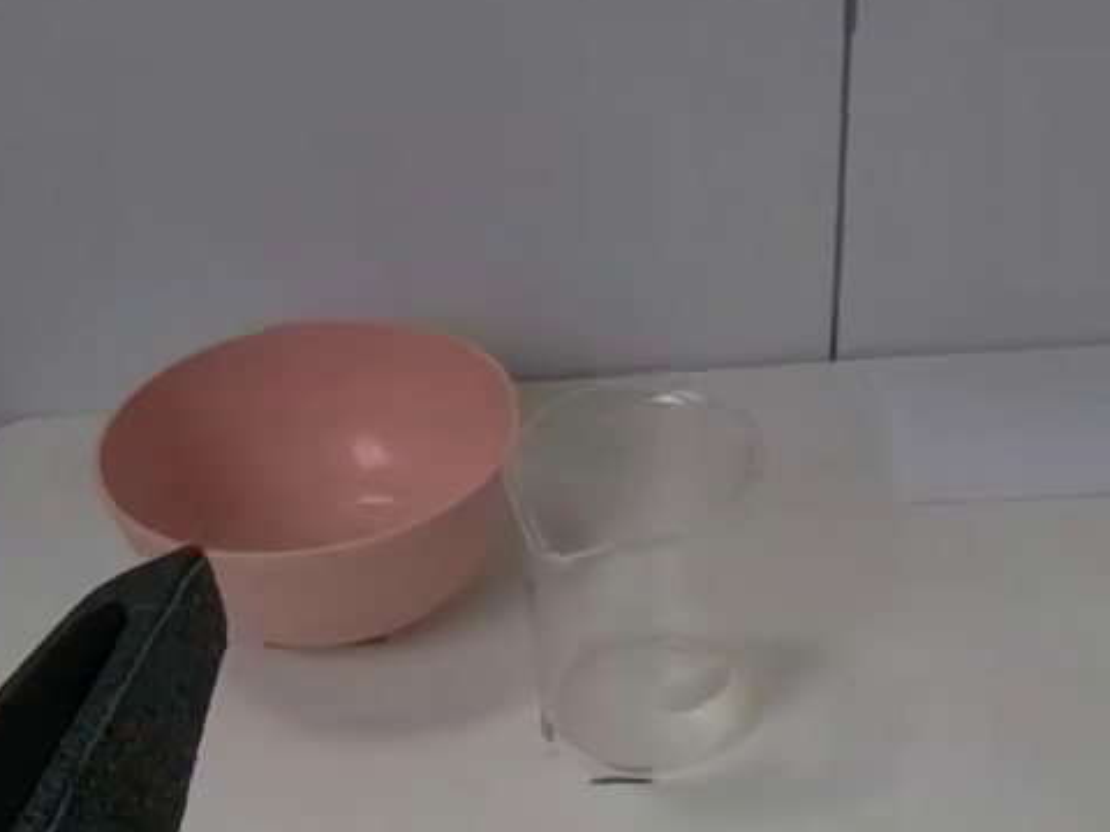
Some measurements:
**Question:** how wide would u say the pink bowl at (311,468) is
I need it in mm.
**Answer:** Probably around 140 millimetres.

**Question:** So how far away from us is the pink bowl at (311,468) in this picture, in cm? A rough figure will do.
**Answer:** The camera is 58 centimetres from the pink bowl at (311,468).

